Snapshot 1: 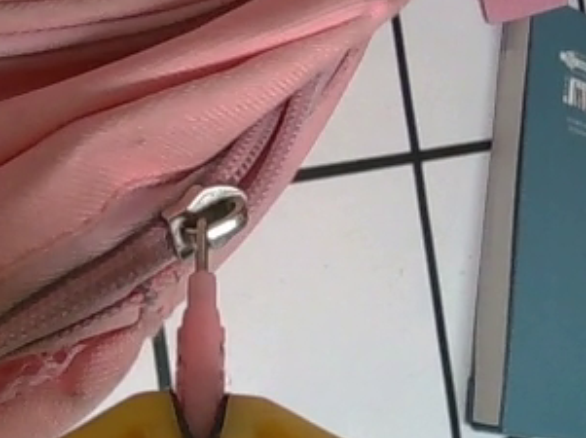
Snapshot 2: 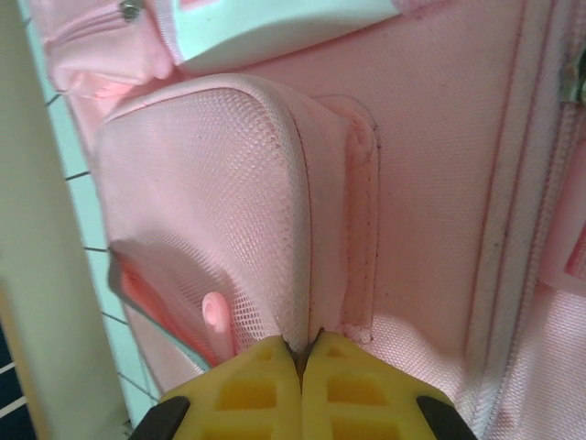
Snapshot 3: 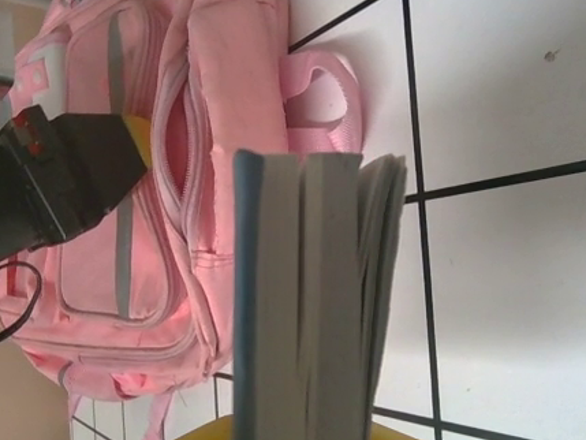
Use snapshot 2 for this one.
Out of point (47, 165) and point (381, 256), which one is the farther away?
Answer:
point (47, 165)
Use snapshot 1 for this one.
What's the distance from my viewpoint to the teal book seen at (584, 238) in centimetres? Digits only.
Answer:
28.3
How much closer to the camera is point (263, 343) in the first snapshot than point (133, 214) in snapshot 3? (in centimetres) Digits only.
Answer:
11.4
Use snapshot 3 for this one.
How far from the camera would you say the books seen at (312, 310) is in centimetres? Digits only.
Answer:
5.5
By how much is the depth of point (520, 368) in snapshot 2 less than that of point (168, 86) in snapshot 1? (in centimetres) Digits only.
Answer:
3.9
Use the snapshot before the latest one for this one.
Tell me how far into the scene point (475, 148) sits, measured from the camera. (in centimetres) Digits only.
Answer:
9.9
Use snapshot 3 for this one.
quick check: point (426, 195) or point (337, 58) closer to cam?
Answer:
point (426, 195)
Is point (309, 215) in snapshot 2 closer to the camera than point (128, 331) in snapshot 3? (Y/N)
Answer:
Y
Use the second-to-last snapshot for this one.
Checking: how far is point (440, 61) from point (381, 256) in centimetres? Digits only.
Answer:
6.1
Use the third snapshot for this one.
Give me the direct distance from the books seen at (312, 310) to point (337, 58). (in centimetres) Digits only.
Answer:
25.0
